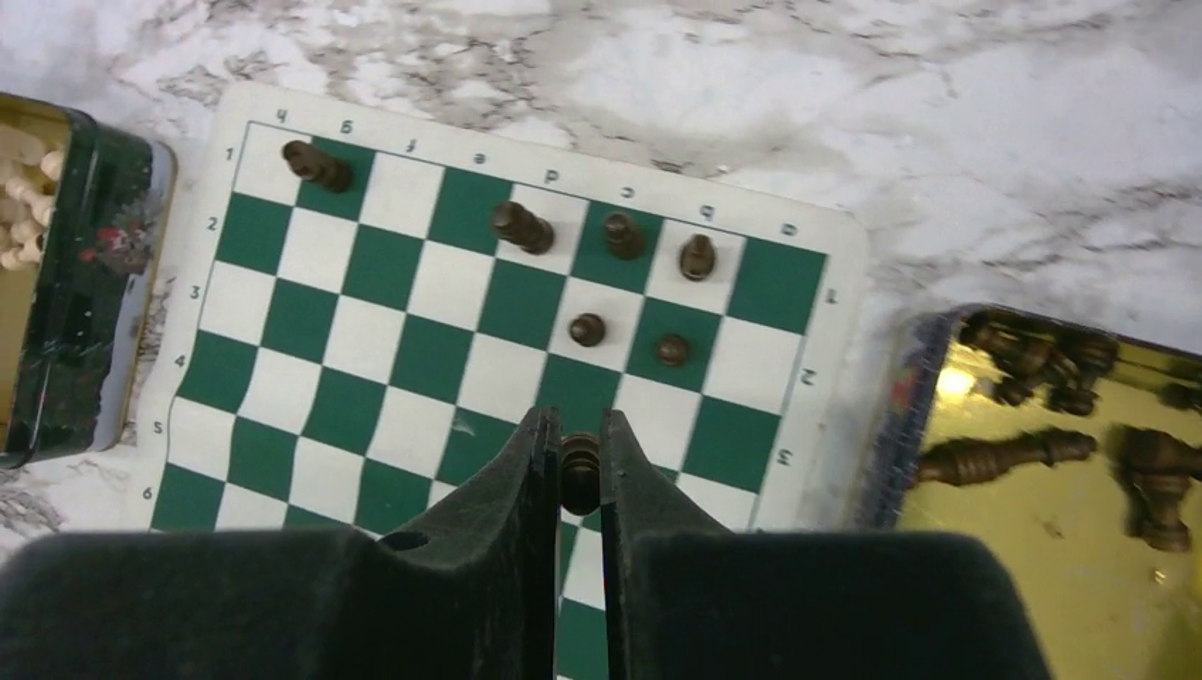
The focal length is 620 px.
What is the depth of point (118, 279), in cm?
30.8
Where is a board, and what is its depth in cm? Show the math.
Pixel: (369, 346)
Edges: (170, 301), (819, 430)
Apparent size = sqrt((819 - 170)^2 + (430 - 301)^2) = 662 px
Actual size: about 33.5 cm
Depth = focal length * actual size / apparent size = 620 * 33.5 / 662 = 31.4 cm
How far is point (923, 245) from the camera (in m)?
0.268
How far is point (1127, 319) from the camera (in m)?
0.255
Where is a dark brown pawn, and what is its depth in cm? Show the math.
Pixel: (315, 166)
Edges: (282, 148), (350, 184)
Apparent size = sqrt((350 - 282)^2 + (184 - 148)^2) = 77 px
Actual size: about 3.6 cm
Depth = focal length * actual size / apparent size = 620 * 3.6 / 77 = 29.0 cm
